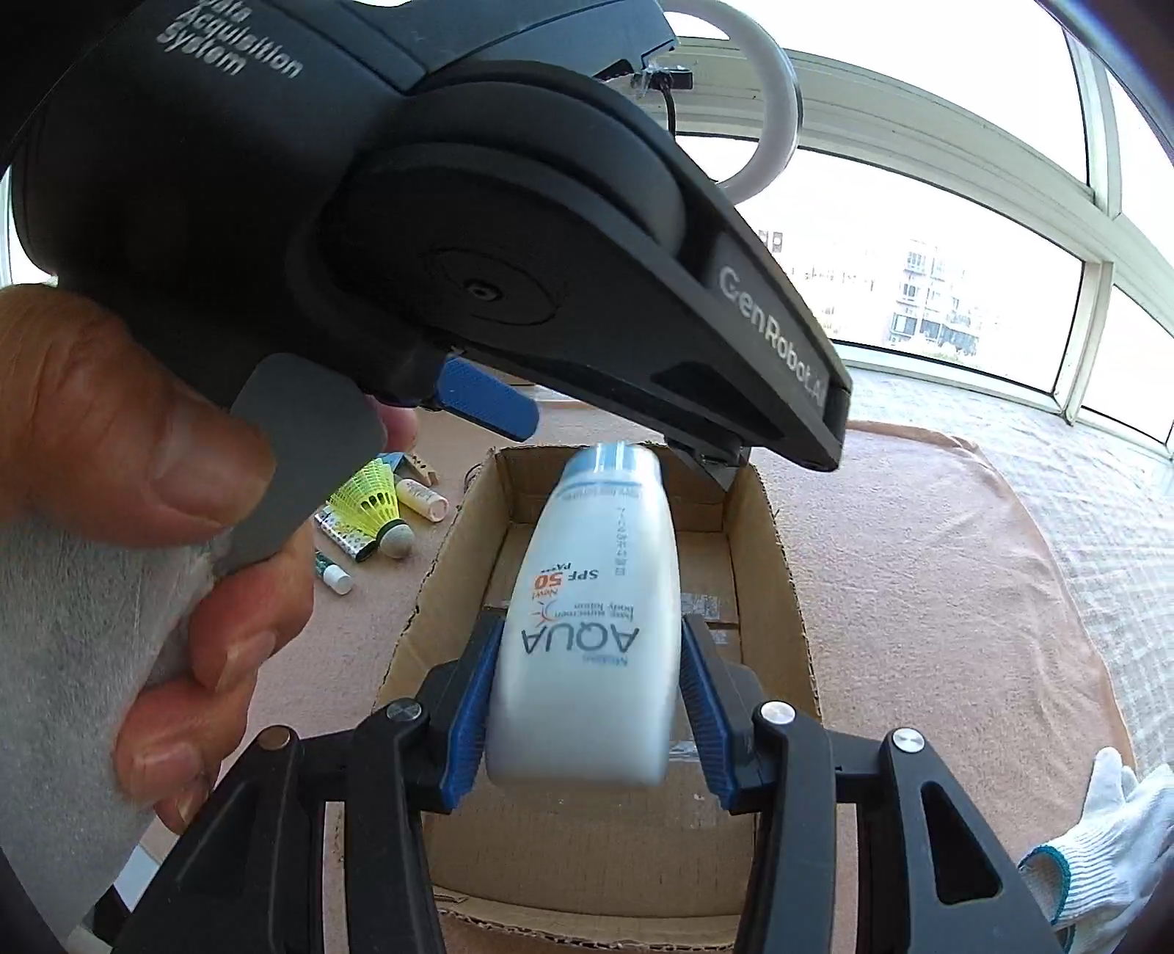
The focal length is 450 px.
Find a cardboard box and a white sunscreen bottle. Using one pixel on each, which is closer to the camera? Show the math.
Cardboard box: pixel (650, 869), depth ≈ 15.0 cm
White sunscreen bottle: pixel (585, 680), depth ≈ 9.2 cm
Compare the depths: 9.2 < 15.0
Closer: white sunscreen bottle
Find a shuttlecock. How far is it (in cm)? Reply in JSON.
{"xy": [365, 501], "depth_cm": 30.5}
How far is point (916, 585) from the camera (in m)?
0.257
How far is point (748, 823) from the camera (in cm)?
16.0
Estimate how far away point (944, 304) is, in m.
0.495
